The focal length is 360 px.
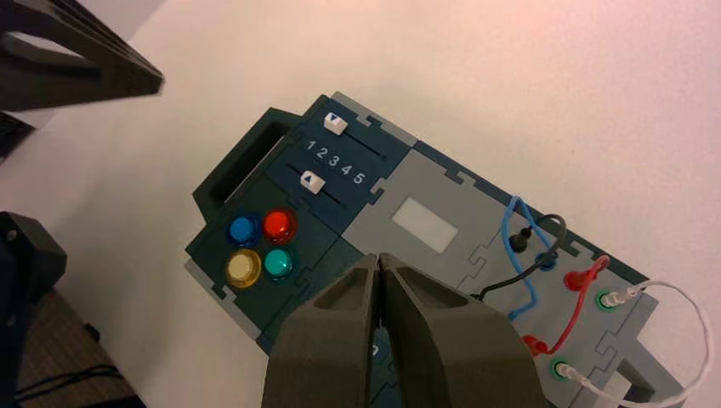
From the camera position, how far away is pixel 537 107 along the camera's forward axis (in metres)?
0.40

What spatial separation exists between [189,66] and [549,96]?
491mm

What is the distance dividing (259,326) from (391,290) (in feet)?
0.70

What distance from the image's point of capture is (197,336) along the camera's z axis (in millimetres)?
390

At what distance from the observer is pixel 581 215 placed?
1.157ft

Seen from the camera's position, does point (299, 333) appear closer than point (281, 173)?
Yes

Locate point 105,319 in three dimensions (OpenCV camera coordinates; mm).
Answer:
(-297, 138, 420)

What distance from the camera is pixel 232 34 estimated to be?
538 mm

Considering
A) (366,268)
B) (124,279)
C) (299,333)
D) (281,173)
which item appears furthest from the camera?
(124,279)

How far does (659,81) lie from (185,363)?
0.59 m

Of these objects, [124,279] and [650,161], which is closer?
[650,161]

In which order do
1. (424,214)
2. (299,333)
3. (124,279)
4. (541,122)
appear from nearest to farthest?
(299,333)
(424,214)
(541,122)
(124,279)

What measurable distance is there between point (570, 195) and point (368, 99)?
250 millimetres

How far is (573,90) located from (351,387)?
439 millimetres

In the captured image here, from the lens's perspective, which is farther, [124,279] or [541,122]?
[124,279]

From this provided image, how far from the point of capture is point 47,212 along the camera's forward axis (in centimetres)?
49.4

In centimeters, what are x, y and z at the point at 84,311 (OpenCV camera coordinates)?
(-32.8, 13.2, 42.8)

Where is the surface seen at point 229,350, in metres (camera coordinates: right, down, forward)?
(-0.136, 0.157, 0.378)

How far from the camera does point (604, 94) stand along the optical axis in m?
0.39

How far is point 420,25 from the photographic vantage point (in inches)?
18.62

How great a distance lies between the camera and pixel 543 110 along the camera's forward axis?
0.40 m

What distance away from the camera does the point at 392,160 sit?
31.7cm

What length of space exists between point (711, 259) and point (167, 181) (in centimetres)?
58.7
